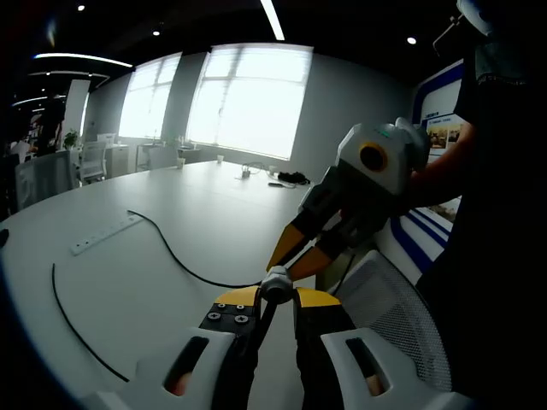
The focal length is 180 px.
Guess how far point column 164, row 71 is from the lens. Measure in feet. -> 8.4
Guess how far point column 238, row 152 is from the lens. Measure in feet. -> 8.5
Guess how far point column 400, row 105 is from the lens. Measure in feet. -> 5.8
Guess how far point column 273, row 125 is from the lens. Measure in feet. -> 8.0
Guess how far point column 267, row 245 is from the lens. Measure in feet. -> 1.8
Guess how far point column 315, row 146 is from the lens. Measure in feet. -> 7.5
